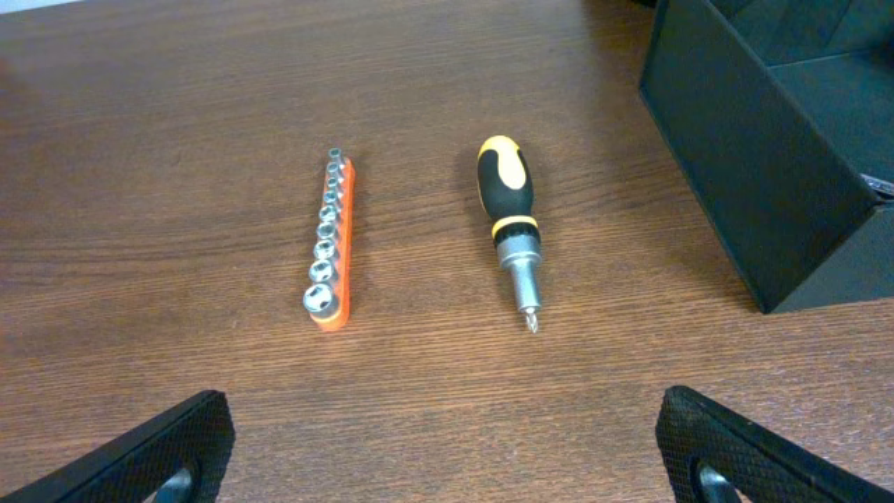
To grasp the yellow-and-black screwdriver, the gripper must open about 22 millimetres.
